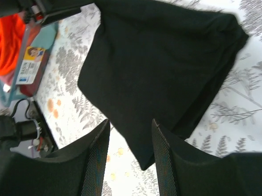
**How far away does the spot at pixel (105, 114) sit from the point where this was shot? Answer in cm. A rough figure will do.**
33 cm

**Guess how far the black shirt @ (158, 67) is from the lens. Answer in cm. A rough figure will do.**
25 cm

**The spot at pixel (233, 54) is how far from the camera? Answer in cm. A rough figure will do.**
19 cm

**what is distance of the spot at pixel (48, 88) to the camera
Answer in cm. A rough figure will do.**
52 cm

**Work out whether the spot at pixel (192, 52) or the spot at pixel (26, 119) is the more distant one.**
The spot at pixel (26, 119)

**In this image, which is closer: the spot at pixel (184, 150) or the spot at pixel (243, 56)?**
The spot at pixel (184, 150)

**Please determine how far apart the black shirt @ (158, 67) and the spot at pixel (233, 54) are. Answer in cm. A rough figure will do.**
9 cm

